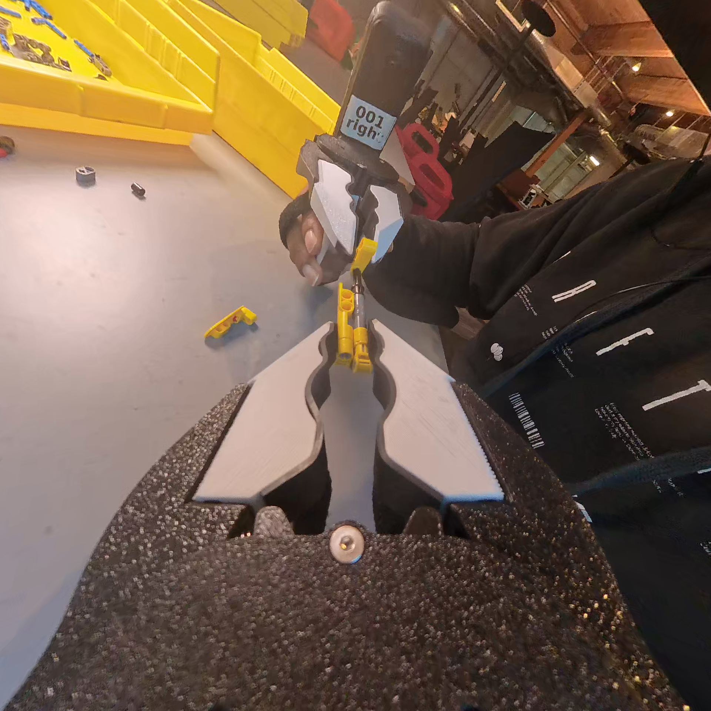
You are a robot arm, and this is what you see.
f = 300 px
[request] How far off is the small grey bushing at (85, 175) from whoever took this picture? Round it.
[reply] 25 centimetres
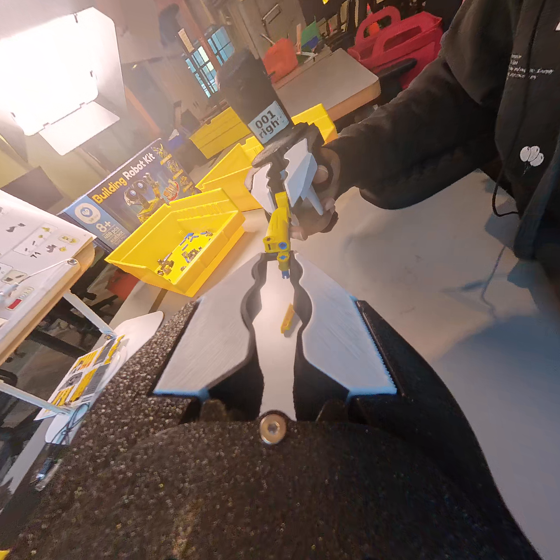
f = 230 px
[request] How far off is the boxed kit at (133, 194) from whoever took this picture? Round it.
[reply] 61 centimetres
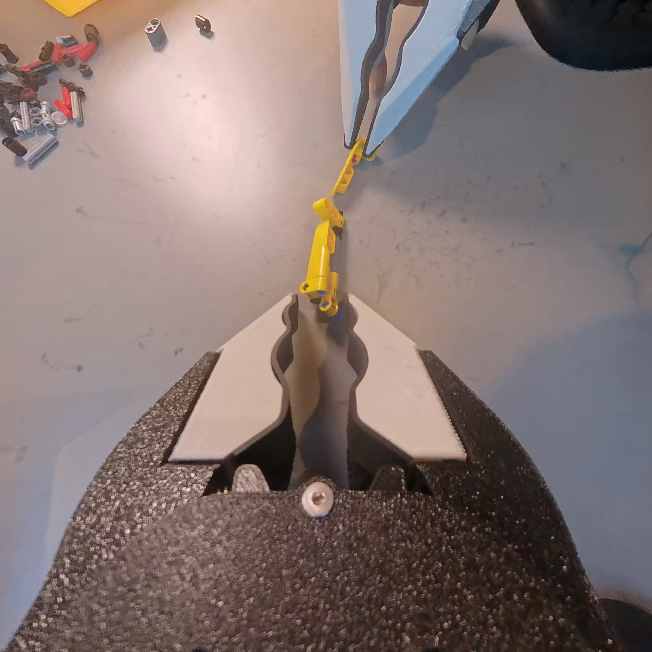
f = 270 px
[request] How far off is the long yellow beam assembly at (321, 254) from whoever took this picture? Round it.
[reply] 15 centimetres
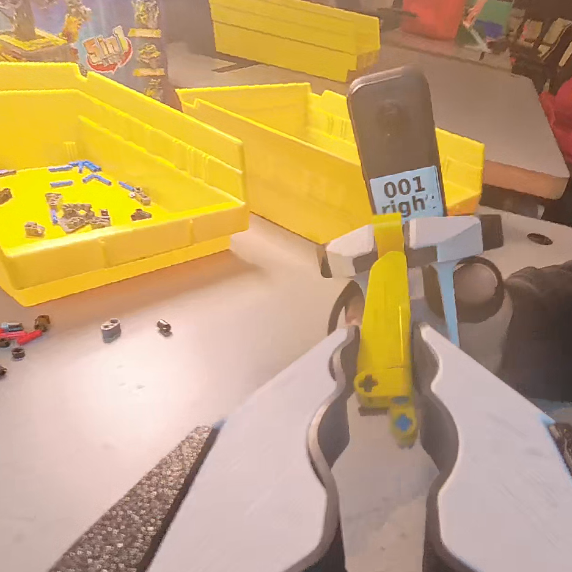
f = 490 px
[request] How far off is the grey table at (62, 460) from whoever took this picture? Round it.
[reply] 30 centimetres
